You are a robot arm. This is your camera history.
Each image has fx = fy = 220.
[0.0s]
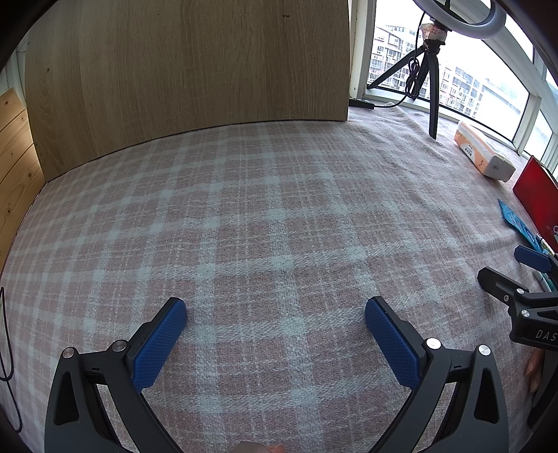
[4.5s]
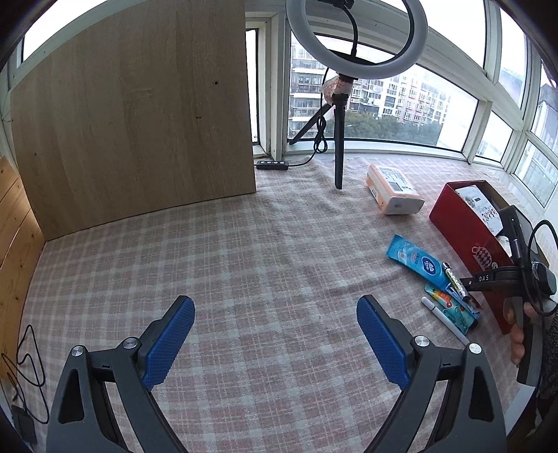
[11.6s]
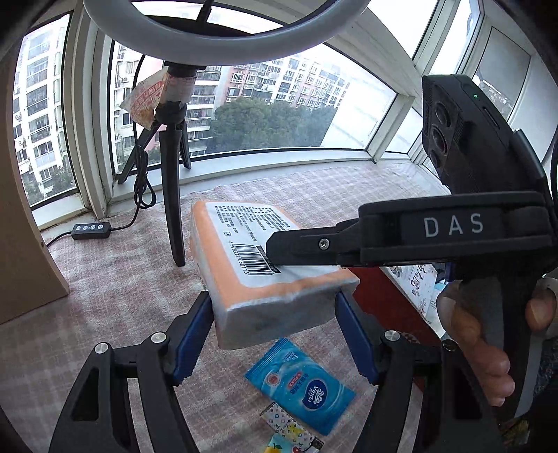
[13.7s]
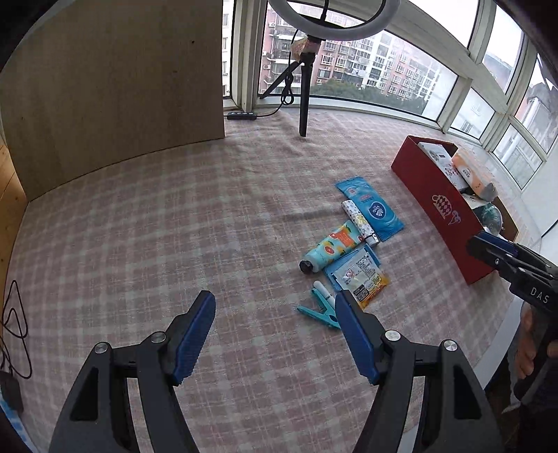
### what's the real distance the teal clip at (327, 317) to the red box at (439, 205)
30.1cm

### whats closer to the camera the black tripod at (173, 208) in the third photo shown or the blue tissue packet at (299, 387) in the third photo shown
The blue tissue packet

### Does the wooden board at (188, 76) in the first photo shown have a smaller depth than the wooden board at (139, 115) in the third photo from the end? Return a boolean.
True

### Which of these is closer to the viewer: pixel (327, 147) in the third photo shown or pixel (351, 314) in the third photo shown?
Pixel (351, 314) in the third photo shown

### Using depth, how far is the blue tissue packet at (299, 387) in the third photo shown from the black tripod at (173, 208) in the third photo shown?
27.3cm

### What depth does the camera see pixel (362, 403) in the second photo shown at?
16.5cm

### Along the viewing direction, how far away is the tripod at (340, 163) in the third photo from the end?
39.1cm

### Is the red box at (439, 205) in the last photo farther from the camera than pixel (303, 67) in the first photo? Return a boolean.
True

